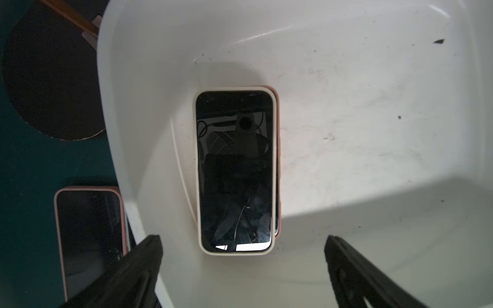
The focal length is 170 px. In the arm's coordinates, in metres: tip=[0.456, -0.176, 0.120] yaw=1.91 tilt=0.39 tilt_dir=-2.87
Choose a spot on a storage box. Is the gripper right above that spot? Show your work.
Storage box: at (347, 120)
Going straight down, the gripper lands at: (241, 200)
Gap right in the image ~ 0.118 m
Gap up in the image ~ 0.071 m
Image right, in the arm's axes = (cos(yaw), sin(yaw)) = (cos(1.91), sin(1.91)) = (-0.333, 0.943)
Image up, in the arm's axes = (-sin(yaw), cos(yaw)) = (-0.943, -0.333)
Move = gap right * image right + gap up * image up = 0.118 * (-0.333, 0.943) + 0.071 * (-0.943, -0.333) = (-0.106, 0.088) m
Target = tip + move = (0.456, -0.176) + (-0.106, 0.088) = (0.350, -0.088) m
Length of the move = sqrt((-0.106)**2 + 0.088**2) = 0.138 m
Lined up (within 0.02 m)? 0.138 >= 0.02, so no
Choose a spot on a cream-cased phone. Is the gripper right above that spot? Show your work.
Cream-cased phone: at (234, 171)
Going straight down, the gripper lands at: (241, 200)
Gap right in the image ~ -0.006 m
Gap up in the image ~ 0.025 m
Image right, in the arm's axes = (cos(yaw), sin(yaw)) = (cos(1.91), sin(1.91)) = (-0.333, 0.943)
Image up, in the arm's axes = (-sin(yaw), cos(yaw)) = (-0.943, -0.333)
Move = gap right * image right + gap up * image up = -0.006 * (-0.333, 0.943) + 0.025 * (-0.943, -0.333) = (-0.022, -0.014) m
Target = tip + move = (0.456, -0.176) + (-0.022, -0.014) = (0.434, -0.190) m
Length of the move = sqrt((-0.022)**2 + (-0.014)**2) = 0.026 m
Lined up (within 0.02 m)? 0.026 >= 0.02, so no
